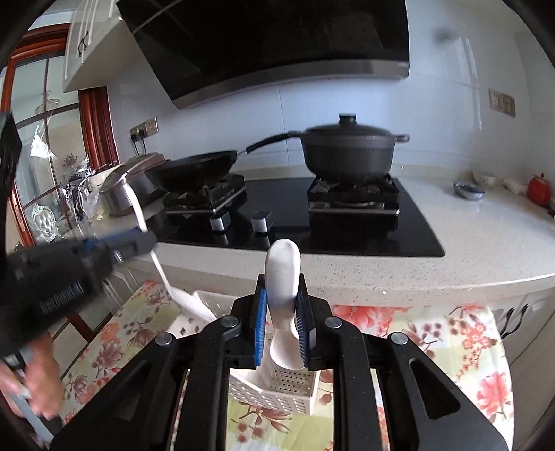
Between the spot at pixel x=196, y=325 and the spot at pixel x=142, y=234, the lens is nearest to the spot at pixel x=142, y=234.
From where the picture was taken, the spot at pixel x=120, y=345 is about 30.2 cm away.
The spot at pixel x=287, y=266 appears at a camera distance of 9.8 cm.
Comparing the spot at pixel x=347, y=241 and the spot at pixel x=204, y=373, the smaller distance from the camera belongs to the spot at pixel x=204, y=373.
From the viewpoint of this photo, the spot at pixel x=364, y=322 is 31.4 cm away.
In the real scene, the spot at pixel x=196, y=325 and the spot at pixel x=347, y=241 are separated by 27.8 cm, point to point.
